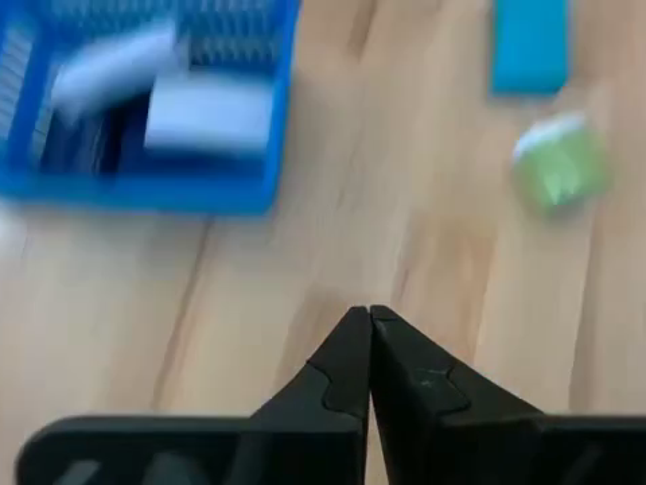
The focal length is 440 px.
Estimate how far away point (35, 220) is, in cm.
23.7
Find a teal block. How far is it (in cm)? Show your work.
Position in the image: (530, 68)
Endpoints: (493, 47), (568, 47)
Size in pixels = 568 - 493 = 75 px
Real size: about 3.6 cm
Depth = focal length * real size / size in pixels = 440 * 3.6 / 75 = 21.1 cm
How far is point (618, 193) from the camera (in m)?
0.211
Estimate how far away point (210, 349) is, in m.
0.212
